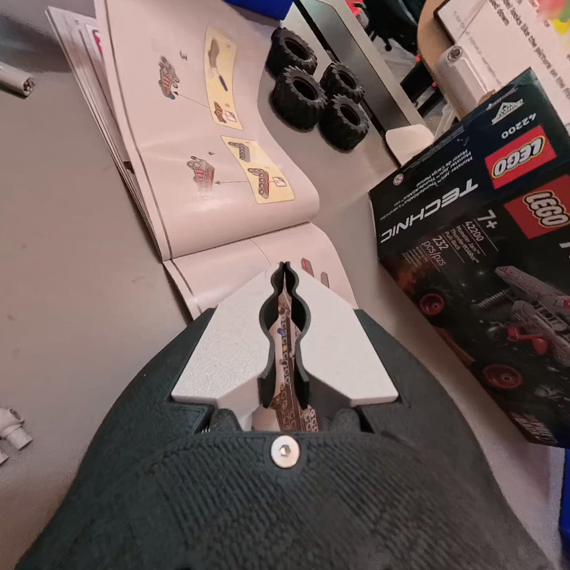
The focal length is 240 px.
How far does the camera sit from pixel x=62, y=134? Along the camera's viewing axis, pixel x=62, y=134 is 5.6 inches out.
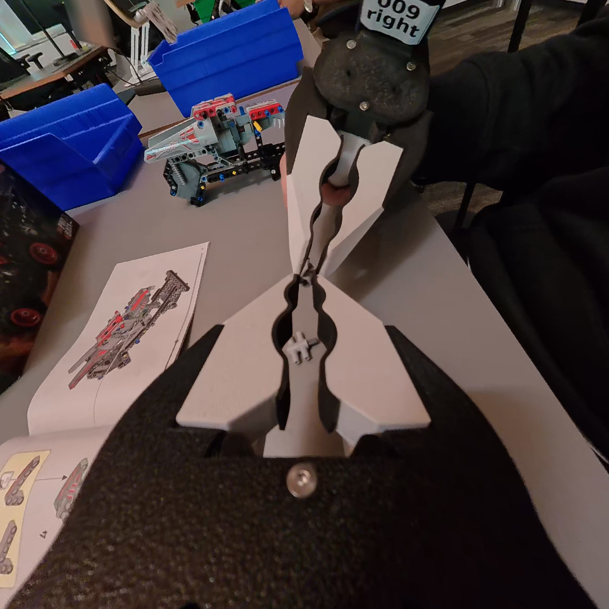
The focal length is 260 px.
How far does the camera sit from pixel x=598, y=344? Along the camera's viewing axis, pixel x=598, y=344 is 5.9 inches out.
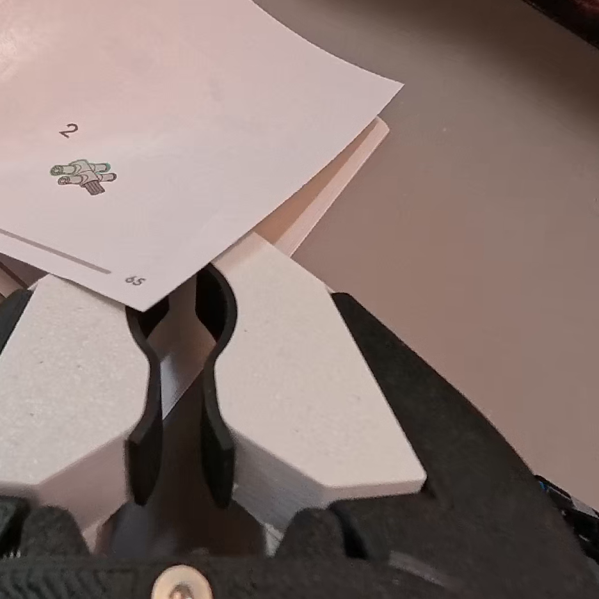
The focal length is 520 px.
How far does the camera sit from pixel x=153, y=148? Along the camera's viewing axis, pixel x=153, y=148 is 5.7 inches out.
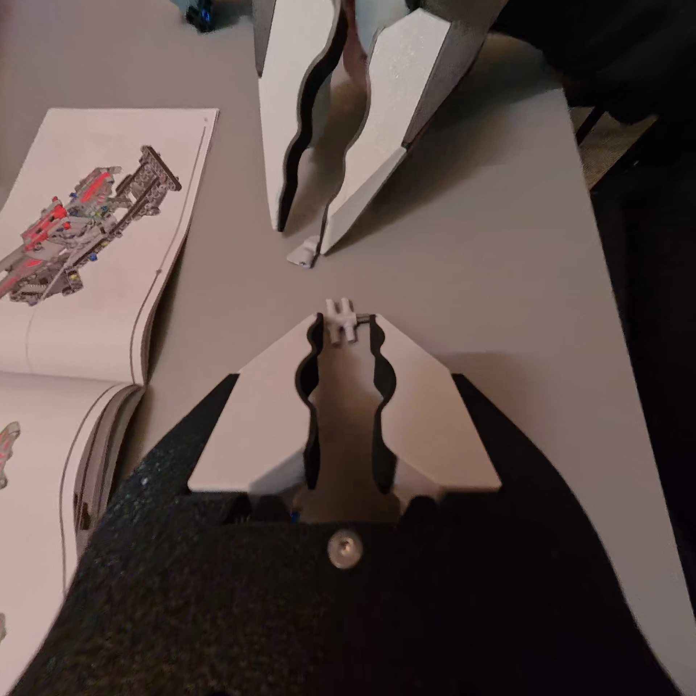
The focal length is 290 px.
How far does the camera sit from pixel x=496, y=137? Along the camera's viewing axis, pixel x=496, y=137 is 7.3 inches out.
